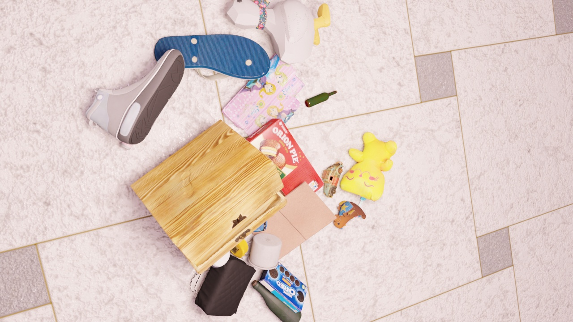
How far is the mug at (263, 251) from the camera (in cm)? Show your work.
Opposite edges: (265, 233), (265, 270)
Real size ≈ 10.1 cm
Size in pixels = 270 - 233 = 37 px
Focal length ≈ 410 px
Depth = focal length × real size / size in pixels = 410 × 10.1 / 37 = 111.9 cm
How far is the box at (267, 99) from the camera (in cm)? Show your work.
Opposite edges: (294, 69), (236, 126)
Real size ≈ 22.5 cm
Size in pixels = √((294 - 236)² + (126 - 69)²) = 81 px
Depth = focal length × real size / size in pixels = 410 × 22.5 / 81 = 113.9 cm
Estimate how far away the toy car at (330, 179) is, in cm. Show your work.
Opposite edges: (338, 161), (327, 197)
Real size ≈ 11.0 cm
Size in pixels = √((338 - 327)² + (197 - 161)²) = 38 px
Depth = focal length × real size / size in pixels = 410 × 11.0 / 38 = 118.7 cm
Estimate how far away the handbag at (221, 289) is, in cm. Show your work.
Opposite edges: (236, 257), (208, 315)
Real size ≈ 17.2 cm
Size in pixels = √((236 - 208)² + (315 - 257)²) = 64 px
Depth = focal length × real size / size in pixels = 410 × 17.2 / 64 = 110.2 cm
